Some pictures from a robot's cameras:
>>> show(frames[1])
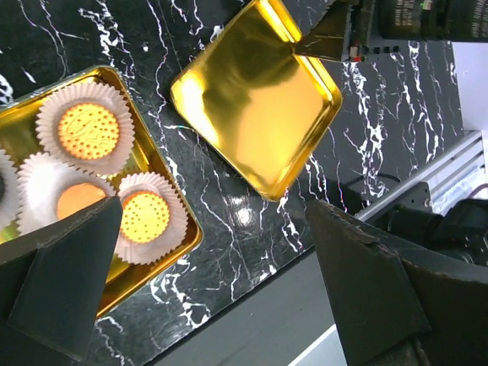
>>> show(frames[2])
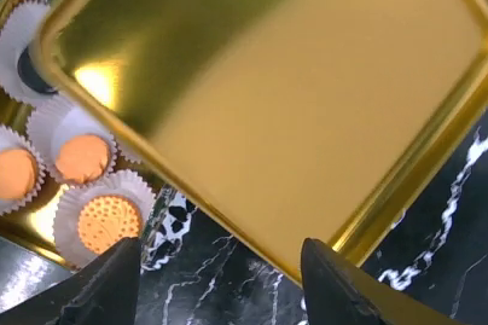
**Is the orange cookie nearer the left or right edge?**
Left.

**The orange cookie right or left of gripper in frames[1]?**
Left.

